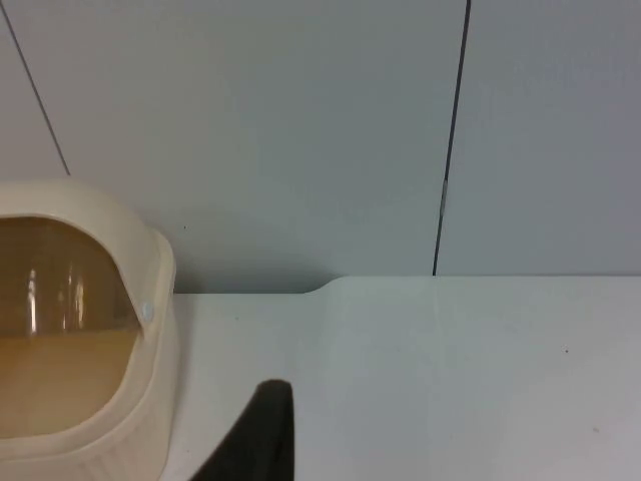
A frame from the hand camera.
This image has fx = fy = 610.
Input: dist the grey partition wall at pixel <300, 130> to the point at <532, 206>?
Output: 26.3 cm
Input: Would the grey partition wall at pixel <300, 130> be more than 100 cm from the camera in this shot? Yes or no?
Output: no
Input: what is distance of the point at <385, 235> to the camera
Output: 69.5 cm
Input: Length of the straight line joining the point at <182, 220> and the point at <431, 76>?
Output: 31.6 cm
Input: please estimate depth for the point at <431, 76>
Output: 54.7 cm
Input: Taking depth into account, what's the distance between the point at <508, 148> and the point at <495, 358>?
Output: 21.9 cm
